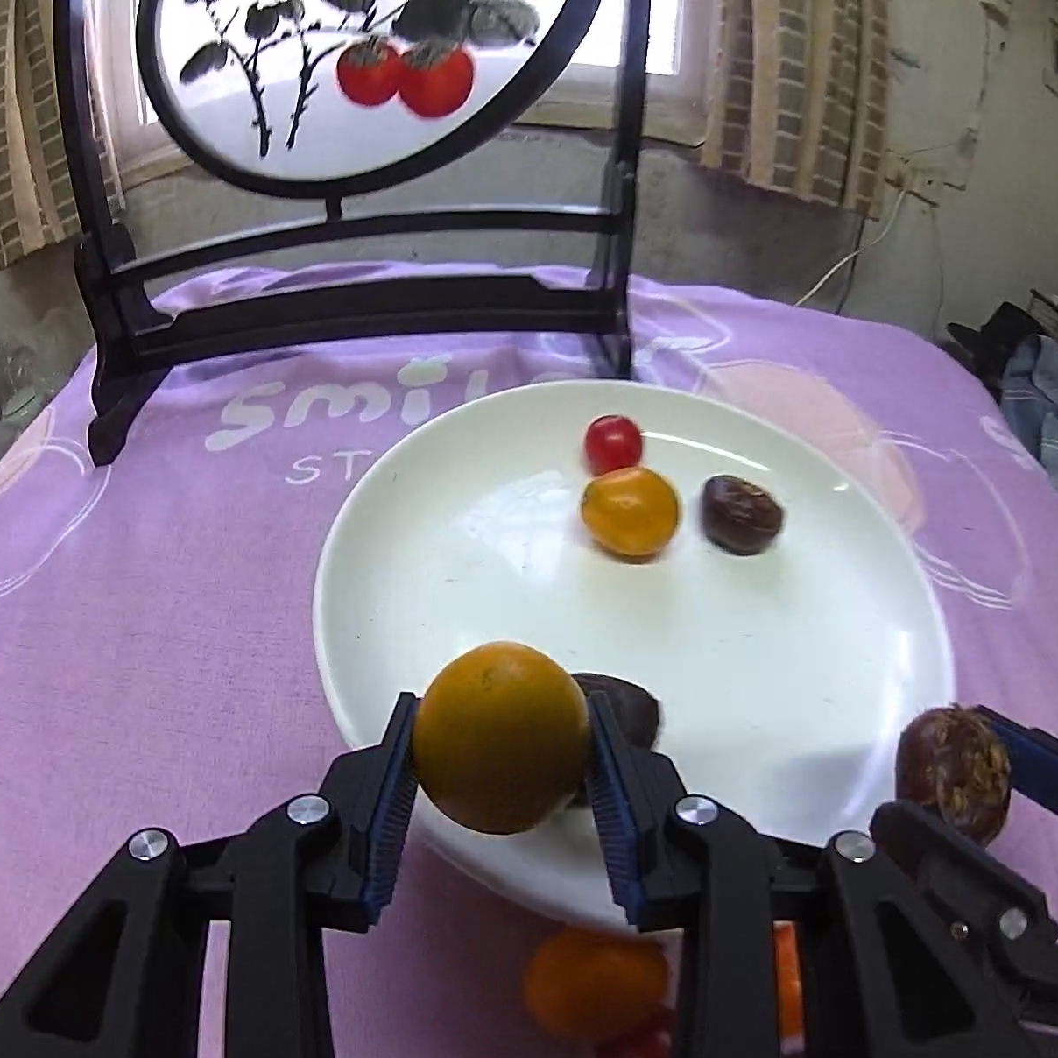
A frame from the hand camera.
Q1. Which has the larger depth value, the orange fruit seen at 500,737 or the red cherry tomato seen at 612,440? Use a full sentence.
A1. Ranking the orange fruit seen at 500,737 and the red cherry tomato seen at 612,440 by depth, the farther comes out as the red cherry tomato.

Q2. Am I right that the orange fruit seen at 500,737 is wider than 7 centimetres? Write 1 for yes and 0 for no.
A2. 0

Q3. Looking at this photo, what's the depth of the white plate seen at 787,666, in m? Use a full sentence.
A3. The camera is separated from the white plate seen at 787,666 by 0.195 metres.

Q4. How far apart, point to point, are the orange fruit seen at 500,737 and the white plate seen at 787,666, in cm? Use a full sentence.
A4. The orange fruit seen at 500,737 and the white plate seen at 787,666 sit about 15.3 centimetres from each other.

